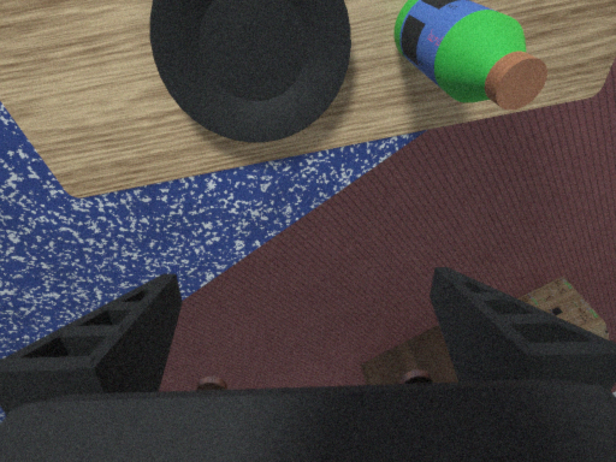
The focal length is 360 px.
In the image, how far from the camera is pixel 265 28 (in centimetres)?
29.2

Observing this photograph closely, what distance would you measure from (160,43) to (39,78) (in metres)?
0.11

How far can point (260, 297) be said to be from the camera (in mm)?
1648

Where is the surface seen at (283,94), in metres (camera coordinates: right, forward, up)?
(-0.022, 0.329, 0.124)

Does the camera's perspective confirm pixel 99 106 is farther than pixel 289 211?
No

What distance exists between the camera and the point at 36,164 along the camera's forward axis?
1.117 ft

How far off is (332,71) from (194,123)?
0.442 ft

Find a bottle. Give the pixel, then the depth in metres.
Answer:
(469, 52), 0.225 metres

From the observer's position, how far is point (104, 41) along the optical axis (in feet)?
0.93

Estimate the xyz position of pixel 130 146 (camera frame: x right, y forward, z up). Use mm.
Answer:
(-167, 342, 80)

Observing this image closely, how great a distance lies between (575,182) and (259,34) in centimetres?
164.6

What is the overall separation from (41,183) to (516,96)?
410 millimetres

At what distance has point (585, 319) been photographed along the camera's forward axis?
176.8 centimetres

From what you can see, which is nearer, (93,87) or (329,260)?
(93,87)

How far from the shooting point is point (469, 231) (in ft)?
5.19

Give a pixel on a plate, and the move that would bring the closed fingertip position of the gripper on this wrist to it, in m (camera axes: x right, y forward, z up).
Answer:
(252,61), offset (-0.047, 0.195, 0.160)

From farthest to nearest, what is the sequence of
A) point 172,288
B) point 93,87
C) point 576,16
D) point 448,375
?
point 448,375 → point 576,16 → point 93,87 → point 172,288

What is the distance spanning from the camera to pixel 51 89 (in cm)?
30.0

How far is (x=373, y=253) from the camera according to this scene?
157.3cm
